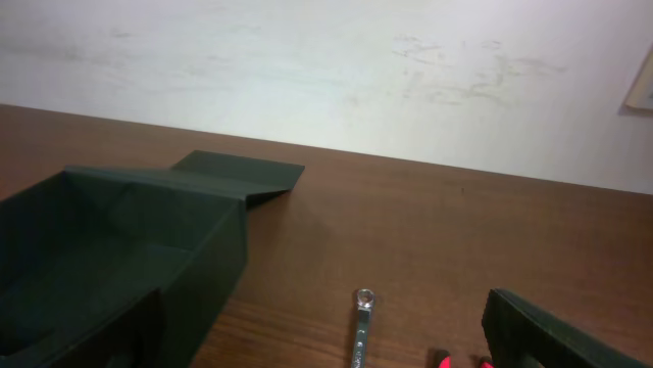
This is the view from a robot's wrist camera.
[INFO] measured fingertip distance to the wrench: 0.244 m.
